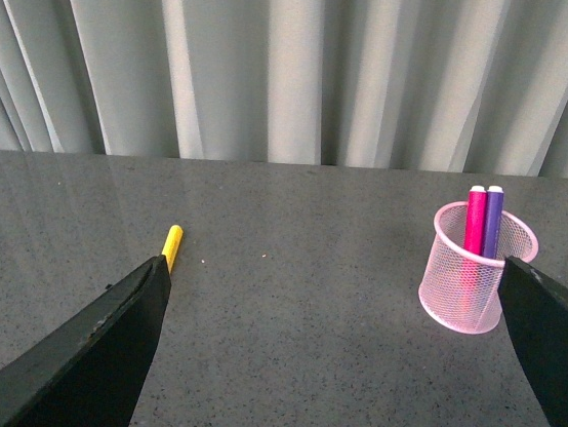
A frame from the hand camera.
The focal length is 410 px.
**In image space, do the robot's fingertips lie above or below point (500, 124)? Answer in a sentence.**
In the frame, the robot's fingertips are below point (500, 124).

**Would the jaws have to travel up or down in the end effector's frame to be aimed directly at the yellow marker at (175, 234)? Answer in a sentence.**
In the end effector's frame, pointing straight at the yellow marker at (175, 234) requires the gripper to move down.

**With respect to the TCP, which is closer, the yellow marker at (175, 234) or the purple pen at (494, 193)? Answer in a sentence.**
The hand is nearer to either the yellow marker at (175, 234) or the purple pen at (494, 193), and that one is the purple pen.

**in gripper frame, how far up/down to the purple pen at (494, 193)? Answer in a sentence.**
The TCP, moving up or down in the tool frame to center on the purple pen at (494, 193), needs to go 11.5 cm down.

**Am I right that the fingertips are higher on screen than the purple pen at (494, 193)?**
No.

